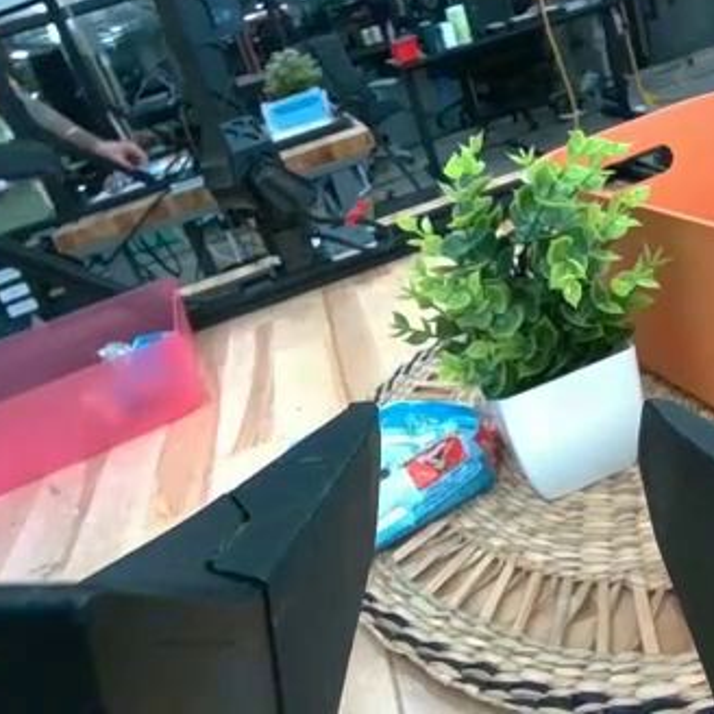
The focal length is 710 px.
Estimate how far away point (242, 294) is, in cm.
74.4
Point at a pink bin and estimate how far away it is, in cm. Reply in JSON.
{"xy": [18, 408], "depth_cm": 50.6}
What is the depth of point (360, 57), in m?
3.93
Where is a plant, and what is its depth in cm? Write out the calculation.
Location: (527, 299)
Edge pixels: (414, 270), (662, 259)
Size in pixels = √((662 − 414)² + (270 − 259)²) = 248 px
Real size ≈ 11.1 cm
Depth = focal length × real size / size in pixels = 710 × 11.1 / 248 = 31.8 cm
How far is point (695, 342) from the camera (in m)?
0.34
